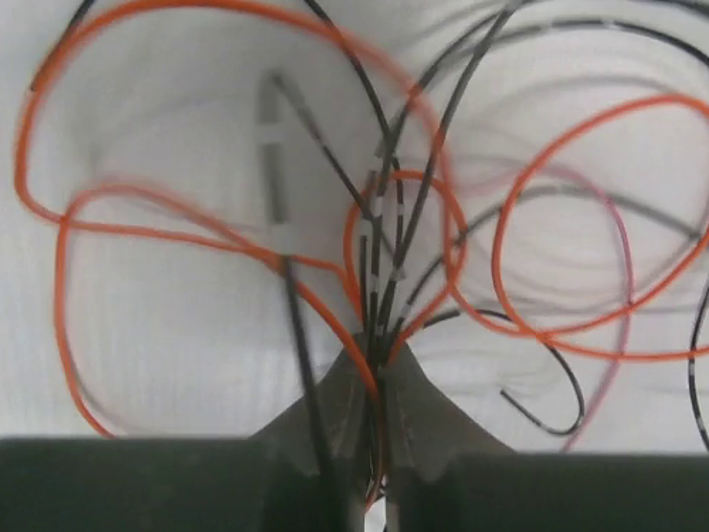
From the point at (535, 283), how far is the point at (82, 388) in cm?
13.5 centimeters
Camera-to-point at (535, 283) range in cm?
15.5 centimeters
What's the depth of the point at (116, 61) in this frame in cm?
12.4 centimeters
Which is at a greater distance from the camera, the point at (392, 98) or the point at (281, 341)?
the point at (281, 341)
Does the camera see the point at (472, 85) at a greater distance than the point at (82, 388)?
nope
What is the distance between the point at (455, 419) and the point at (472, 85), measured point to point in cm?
8.3 centimeters
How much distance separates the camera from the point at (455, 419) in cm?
8.7 centimeters
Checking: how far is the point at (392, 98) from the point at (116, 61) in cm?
6.2 centimeters
